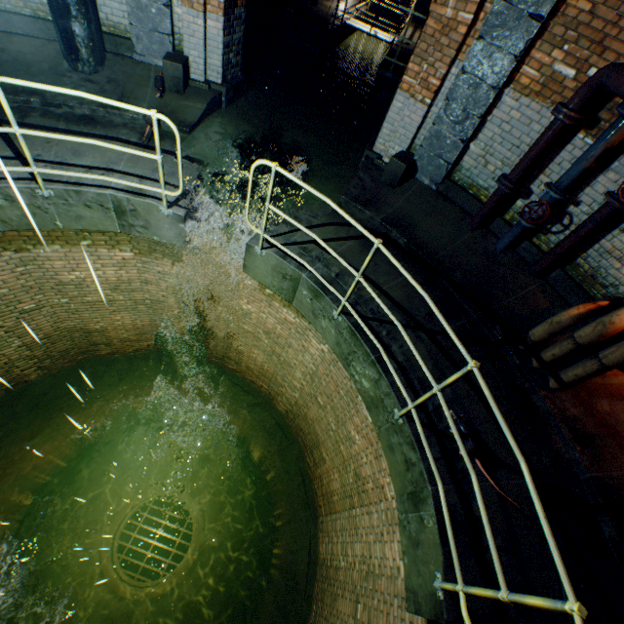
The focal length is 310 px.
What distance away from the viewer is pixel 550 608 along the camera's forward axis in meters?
1.79

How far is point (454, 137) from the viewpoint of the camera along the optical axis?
5.12 m

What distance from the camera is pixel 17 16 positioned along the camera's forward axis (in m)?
4.92

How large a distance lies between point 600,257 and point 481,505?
4.12m

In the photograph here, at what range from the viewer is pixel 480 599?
8.76 ft

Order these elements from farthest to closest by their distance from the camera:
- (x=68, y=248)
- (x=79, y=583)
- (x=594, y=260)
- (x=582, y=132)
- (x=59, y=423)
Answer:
(x=79, y=583) → (x=59, y=423) → (x=68, y=248) → (x=594, y=260) → (x=582, y=132)

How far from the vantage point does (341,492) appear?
19.1 ft

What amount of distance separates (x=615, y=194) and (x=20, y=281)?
886cm

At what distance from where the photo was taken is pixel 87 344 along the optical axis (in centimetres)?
725

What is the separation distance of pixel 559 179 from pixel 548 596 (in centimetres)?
482

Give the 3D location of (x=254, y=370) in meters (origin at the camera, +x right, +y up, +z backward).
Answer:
(-1.43, -1.48, -7.83)

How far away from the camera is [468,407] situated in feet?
12.2

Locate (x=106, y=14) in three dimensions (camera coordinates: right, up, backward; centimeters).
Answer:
(-344, 499, -523)

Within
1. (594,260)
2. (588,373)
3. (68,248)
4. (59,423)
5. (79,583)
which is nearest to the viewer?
(588,373)

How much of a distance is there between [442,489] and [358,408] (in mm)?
2201

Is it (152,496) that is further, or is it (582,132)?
(152,496)

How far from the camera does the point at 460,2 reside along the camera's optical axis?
4.27 metres

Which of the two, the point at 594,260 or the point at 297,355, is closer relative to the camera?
the point at 594,260

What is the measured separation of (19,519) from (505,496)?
43.5 ft

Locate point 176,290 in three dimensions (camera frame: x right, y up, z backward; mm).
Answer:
(-2725, 443, -6297)

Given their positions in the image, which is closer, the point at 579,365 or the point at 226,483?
the point at 579,365

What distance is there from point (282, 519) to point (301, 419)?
538cm

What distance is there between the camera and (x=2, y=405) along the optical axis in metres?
6.95
